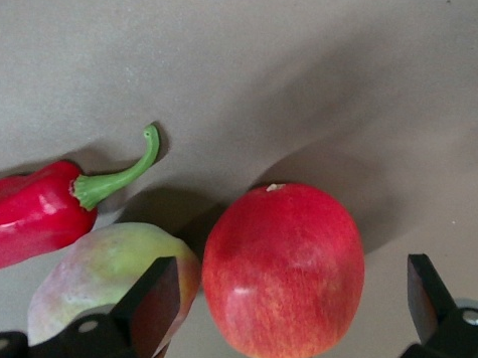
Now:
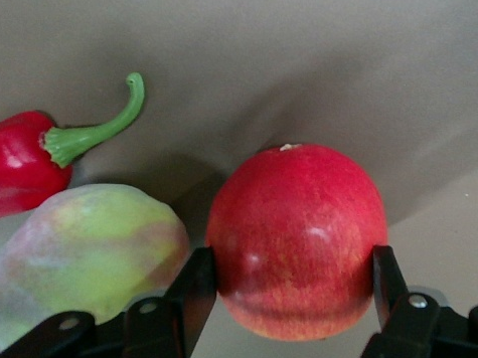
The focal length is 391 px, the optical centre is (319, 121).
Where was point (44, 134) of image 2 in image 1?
[73, 182]
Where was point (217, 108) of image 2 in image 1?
[224, 153]
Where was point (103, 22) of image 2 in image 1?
[121, 83]
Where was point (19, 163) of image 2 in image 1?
[53, 210]
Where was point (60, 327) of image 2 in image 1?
on the gripper
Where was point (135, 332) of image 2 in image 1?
on the gripper
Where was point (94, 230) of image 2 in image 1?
[119, 269]
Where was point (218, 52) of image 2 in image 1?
[223, 106]
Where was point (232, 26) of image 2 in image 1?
[235, 83]
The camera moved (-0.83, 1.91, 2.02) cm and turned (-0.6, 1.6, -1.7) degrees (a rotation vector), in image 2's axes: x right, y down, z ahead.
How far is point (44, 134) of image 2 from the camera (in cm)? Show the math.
In image 1: (73, 182)
Lens distortion: small
With the camera's turn undone = (73, 182) rotated by (0.6, -1.6, 1.7) degrees = (56, 171)
Shift in y = 171 - 134 = 37 px
Pixels from centre = 171 - 121 = 50 px
Depth = (focal length × move down - pixels from centre × move ahead) / shift = (391 × 1.91 - 50 × 2.02) / 37 = (746.81 - 101) / 37 = 645.81 / 37 = 17.5 cm
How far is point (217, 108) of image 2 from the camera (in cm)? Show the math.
In image 1: (224, 153)
Lens distortion: small
With the camera's turn undone = (224, 153) rotated by (0.6, -1.6, 1.7) degrees = (212, 146)
Shift in y = 146 - 108 = 38 px
Pixels from centre = 146 - 121 = 25 px
Depth = (focal length × move down - pixels from centre × move ahead) / shift = (391 × 1.91 - 25 × 2.02) / 38 = (746.81 - 50.5) / 38 = 696.31 / 38 = 18.3 cm
